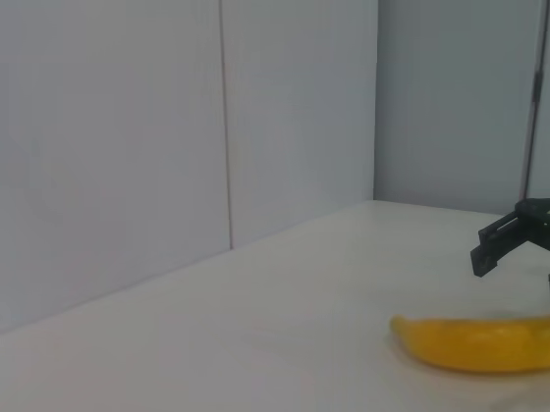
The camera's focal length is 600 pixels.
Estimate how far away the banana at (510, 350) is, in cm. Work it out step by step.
Physical size ≈ 3.9 cm
Opposite edges: (509, 318), (511, 372)
Size in pixels = √((511 - 509)² + (372 - 318)²) = 54 px
Distance = focal length × physical size / size in pixels = 600 × 3.9 / 54 = 43.3 cm
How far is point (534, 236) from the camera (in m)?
0.439
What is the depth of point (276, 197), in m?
0.785
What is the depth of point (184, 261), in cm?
65.8
